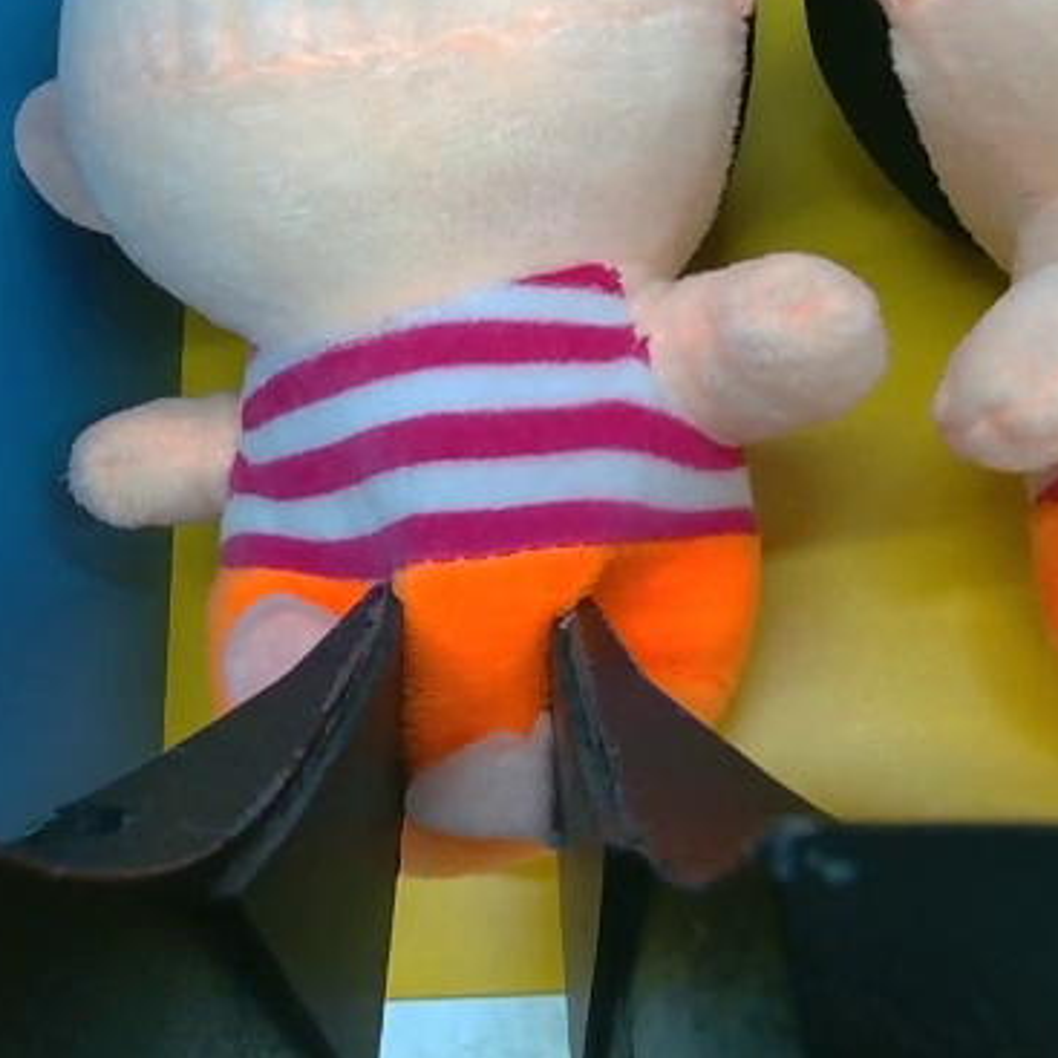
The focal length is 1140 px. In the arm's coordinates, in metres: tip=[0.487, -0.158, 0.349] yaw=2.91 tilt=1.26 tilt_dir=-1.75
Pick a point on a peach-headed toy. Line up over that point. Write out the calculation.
Peach-headed toy: at (396, 93)
Where the gripper would land: (489, 610)
Offset right in the picture ≈ -0.006 m
Offset up in the picture ≈ 0.058 m
Picture right, in the arm's axes = (cos(yaw), sin(yaw)) = (cos(2.91), sin(2.91)) = (-0.973, 0.230)
Picture up, in the arm's axes = (-sin(yaw), cos(yaw)) = (-0.230, -0.973)
Move = offset right × picture right + offset up × picture up = -0.006 × (-0.973, 0.230) + 0.058 × (-0.230, -0.973) = (-0.008, -0.058) m
Goal = tip + move = (0.487, -0.158) + (-0.008, -0.058) = (0.479, -0.216) m
Distance to move = √((-0.008)² + (-0.058)²) = 0.059 m
Lined up before the move (within 0.02 m)? 0.059 ≥ 0.02, so no
